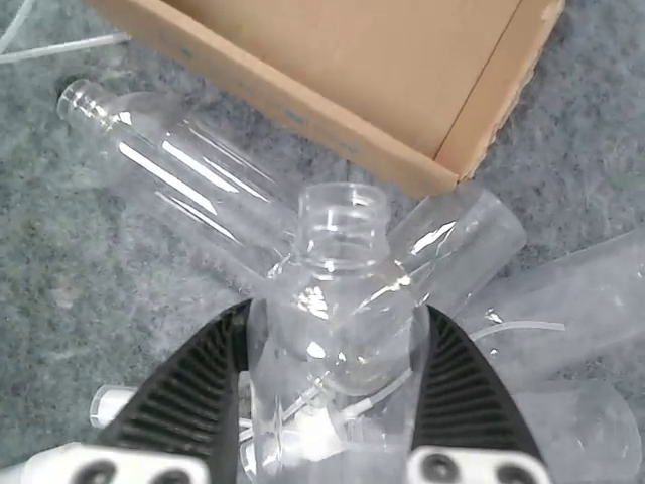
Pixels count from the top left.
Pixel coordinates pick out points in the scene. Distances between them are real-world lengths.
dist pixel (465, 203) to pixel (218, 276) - 4.5 inches
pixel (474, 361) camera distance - 4.2 inches
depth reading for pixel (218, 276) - 8.1 inches
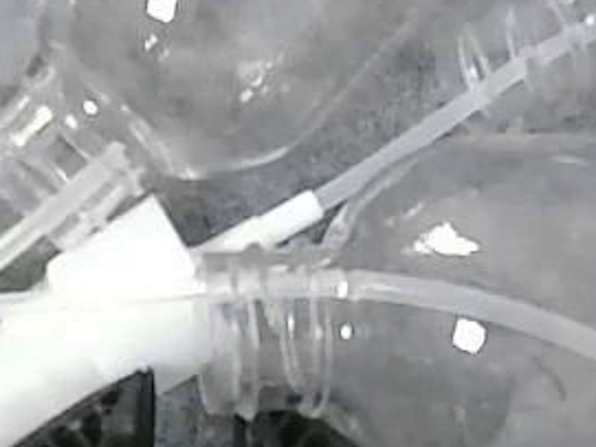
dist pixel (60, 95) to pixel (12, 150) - 0.4 inches
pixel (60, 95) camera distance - 5.8 inches
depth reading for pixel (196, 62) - 5.8 inches
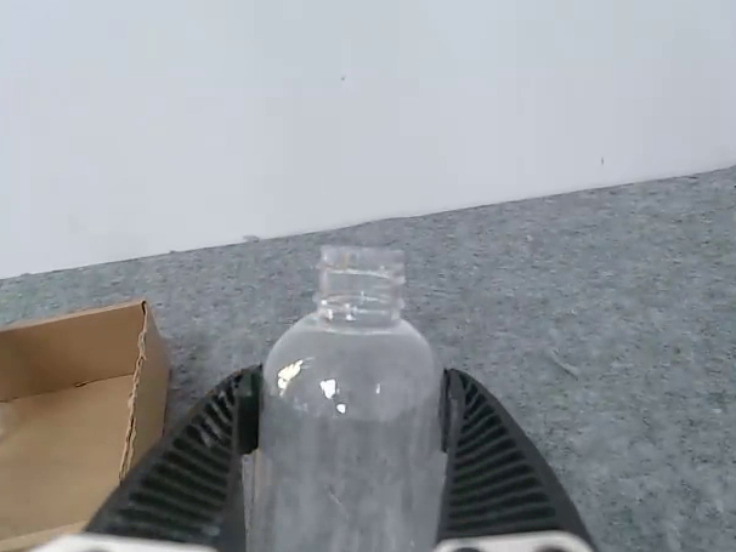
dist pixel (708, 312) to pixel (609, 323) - 2.1 inches
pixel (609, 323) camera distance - 12.1 inches
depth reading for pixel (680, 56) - 17.4 inches
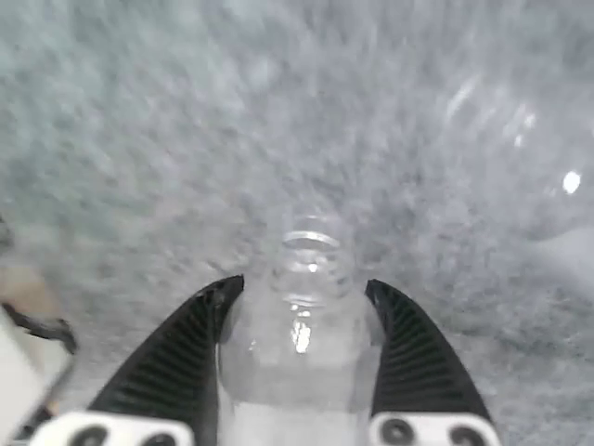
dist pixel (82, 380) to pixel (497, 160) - 7.0 inches
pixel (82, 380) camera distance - 6.9 inches
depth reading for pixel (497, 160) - 4.5 inches
